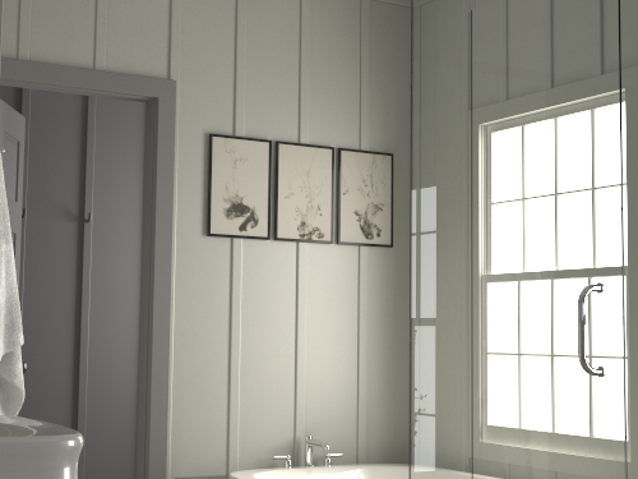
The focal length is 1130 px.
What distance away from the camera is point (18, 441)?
6.28ft

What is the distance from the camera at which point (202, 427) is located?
195 inches

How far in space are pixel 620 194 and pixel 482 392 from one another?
0.73 metres

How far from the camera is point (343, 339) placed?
5341 mm

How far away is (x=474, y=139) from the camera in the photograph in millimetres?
3275

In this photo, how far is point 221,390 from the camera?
500 centimetres

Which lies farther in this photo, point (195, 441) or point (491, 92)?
point (195, 441)

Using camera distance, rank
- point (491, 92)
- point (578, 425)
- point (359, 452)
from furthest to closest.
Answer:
point (359, 452)
point (491, 92)
point (578, 425)

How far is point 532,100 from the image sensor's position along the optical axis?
3064 millimetres

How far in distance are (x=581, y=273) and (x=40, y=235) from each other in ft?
12.4

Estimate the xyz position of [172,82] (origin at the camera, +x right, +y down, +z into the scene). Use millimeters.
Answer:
(-645, -693, 4957)

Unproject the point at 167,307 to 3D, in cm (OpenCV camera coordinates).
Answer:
(-66, 29, 487)

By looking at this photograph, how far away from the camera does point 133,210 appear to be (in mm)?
6237

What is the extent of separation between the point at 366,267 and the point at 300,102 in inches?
33.4

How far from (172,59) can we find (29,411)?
210 cm

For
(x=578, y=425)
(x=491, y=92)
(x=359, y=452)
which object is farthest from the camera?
(x=359, y=452)

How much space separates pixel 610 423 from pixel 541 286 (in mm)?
417

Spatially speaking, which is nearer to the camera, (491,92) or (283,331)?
(491,92)

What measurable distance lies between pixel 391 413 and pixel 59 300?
6.18 feet

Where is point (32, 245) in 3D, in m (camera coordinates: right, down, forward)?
(-1.52, 0.03, 5.94)

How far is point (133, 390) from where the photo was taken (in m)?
6.17

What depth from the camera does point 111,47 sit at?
4.85 metres

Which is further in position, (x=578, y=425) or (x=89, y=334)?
(x=89, y=334)
